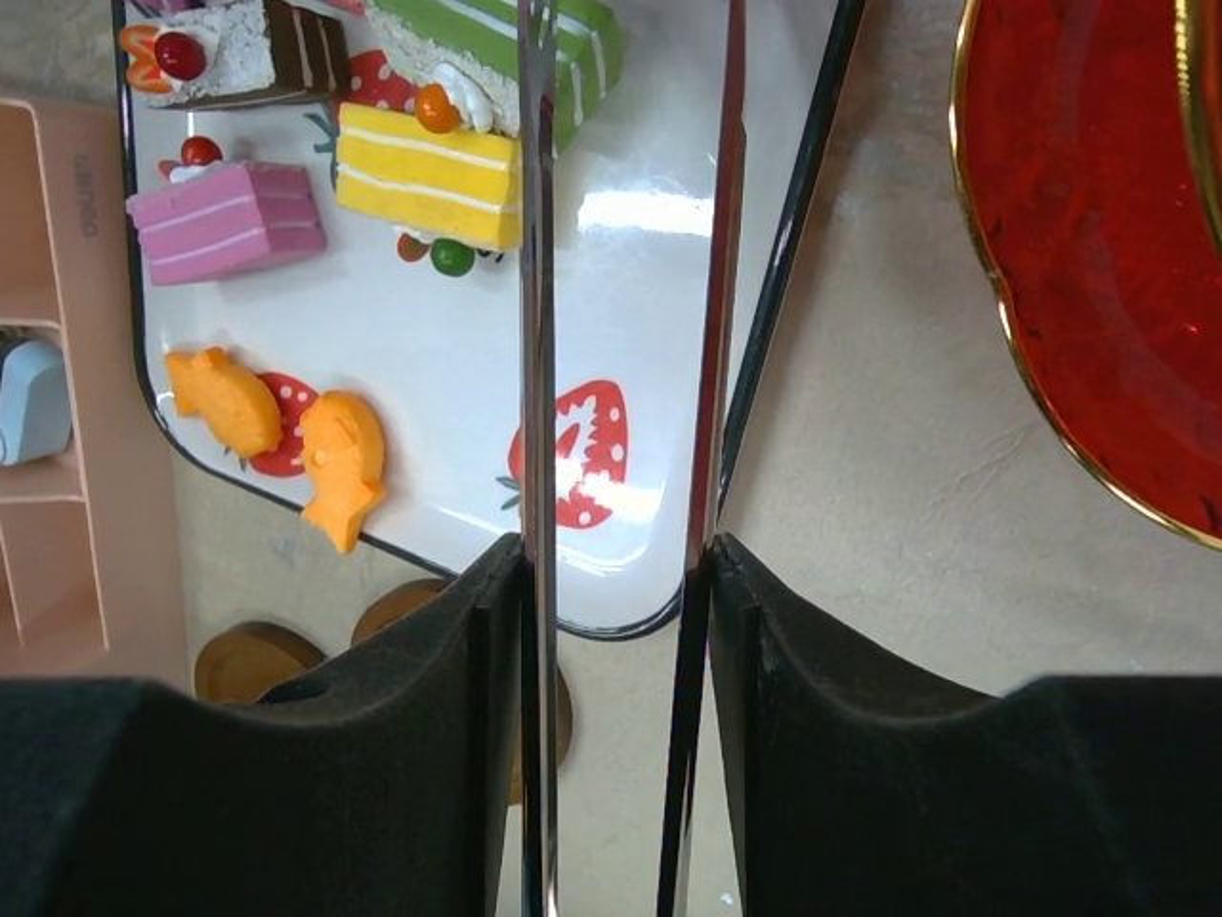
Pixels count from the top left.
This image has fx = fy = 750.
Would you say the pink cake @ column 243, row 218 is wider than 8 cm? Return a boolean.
false
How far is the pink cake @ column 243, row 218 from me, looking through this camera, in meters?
The pink cake @ column 243, row 218 sits about 0.262 m away.
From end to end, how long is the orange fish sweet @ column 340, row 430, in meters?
I'd guess 0.063 m.
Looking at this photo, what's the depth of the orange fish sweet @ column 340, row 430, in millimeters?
Roughly 288 mm.
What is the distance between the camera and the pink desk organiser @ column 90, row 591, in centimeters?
Approximately 37.8 cm.
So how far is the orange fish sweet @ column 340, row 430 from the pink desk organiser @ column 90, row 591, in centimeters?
Looks like 20.2 cm.
